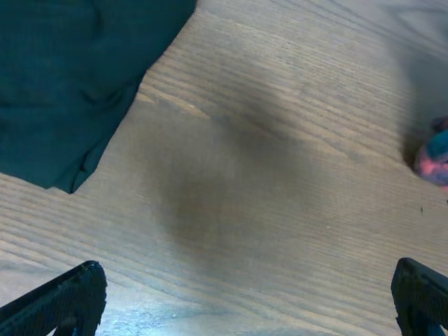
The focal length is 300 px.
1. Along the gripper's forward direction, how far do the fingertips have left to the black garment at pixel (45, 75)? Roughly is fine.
21 cm.
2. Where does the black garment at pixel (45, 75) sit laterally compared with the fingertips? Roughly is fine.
18 cm to the left.
